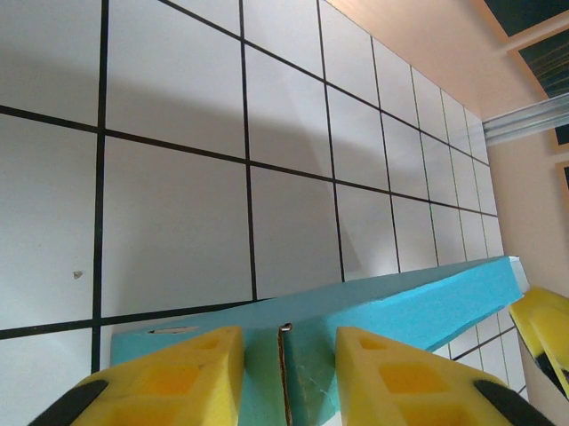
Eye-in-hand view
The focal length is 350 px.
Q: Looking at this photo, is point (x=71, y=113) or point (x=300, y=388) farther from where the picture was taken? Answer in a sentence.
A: Checking point (x=71, y=113) against point (x=300, y=388), the farther from the camera turns out to be point (x=71, y=113).
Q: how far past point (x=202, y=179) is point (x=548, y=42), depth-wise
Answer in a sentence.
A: The depth of point (x=548, y=42) minus the depth of point (x=202, y=179) comes out to 234 millimetres.
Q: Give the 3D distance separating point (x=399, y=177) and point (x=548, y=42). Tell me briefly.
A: The Euclidean distance from point (x=399, y=177) to point (x=548, y=42) measures 287 millimetres.
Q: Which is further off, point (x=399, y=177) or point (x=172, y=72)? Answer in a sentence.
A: Comparing how far point (x=399, y=177) and point (x=172, y=72) are from the camera, the farther is point (x=399, y=177).
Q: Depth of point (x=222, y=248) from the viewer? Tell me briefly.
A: The image puts point (x=222, y=248) at a depth of 230 millimetres.
